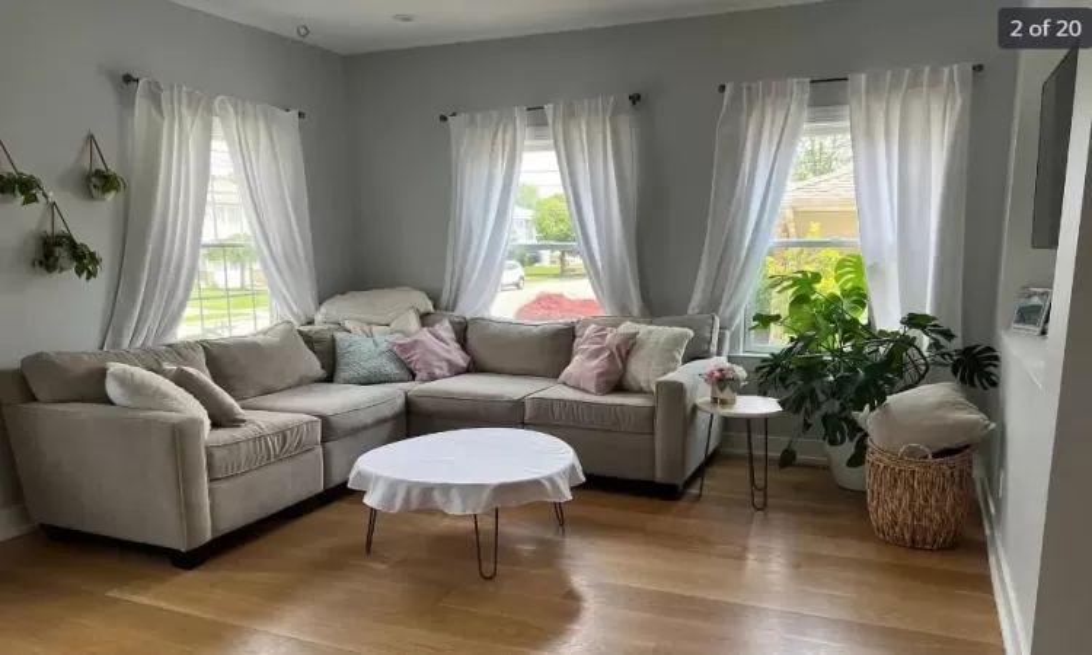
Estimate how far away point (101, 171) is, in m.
3.66
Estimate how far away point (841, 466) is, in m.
3.85
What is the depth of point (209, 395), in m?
3.35
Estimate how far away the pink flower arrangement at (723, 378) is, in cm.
363.3
